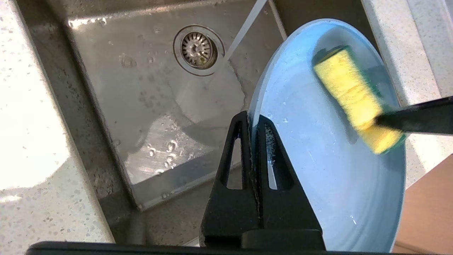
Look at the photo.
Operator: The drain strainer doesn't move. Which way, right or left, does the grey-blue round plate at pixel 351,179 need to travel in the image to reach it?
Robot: left
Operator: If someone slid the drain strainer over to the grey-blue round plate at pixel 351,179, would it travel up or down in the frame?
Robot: down
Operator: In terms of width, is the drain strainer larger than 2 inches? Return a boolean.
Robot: true
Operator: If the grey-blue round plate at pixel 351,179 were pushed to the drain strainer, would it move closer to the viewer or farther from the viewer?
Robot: farther
